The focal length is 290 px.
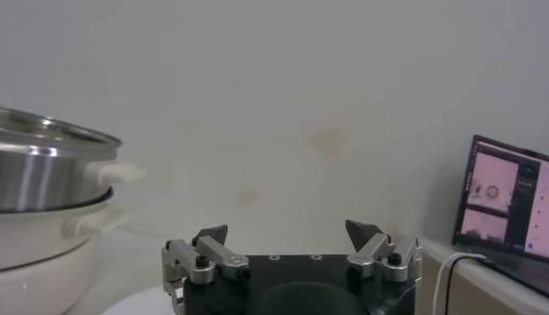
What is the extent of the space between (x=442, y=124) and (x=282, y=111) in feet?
1.335

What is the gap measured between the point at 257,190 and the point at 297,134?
0.166 m

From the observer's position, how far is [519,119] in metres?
0.745

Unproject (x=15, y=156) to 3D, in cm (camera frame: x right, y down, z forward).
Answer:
(-22.9, -0.1, 25.6)

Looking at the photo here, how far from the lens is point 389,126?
72.1cm

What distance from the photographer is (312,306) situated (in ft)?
0.401

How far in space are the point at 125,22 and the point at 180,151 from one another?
318 mm

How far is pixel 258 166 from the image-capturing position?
0.700 m

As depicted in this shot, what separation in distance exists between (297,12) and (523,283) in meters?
0.684

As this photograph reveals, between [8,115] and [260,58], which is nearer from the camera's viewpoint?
[8,115]

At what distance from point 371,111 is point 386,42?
169 millimetres

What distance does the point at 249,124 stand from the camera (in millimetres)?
694

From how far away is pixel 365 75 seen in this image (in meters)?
0.711

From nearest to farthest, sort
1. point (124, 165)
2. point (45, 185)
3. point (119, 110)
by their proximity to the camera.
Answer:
point (45, 185) < point (124, 165) < point (119, 110)

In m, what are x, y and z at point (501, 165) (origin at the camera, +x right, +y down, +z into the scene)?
(0.512, 0.017, 0.649)

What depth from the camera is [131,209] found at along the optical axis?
67.9 cm

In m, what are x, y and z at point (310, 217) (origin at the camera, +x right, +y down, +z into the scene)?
(0.088, 0.146, 0.714)

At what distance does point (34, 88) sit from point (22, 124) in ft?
0.861

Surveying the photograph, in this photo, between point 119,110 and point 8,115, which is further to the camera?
point 119,110

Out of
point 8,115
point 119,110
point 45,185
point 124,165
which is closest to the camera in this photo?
point 45,185

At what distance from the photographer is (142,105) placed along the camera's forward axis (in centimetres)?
67.7

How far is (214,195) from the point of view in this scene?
69.4 centimetres

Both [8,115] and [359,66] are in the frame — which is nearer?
[8,115]
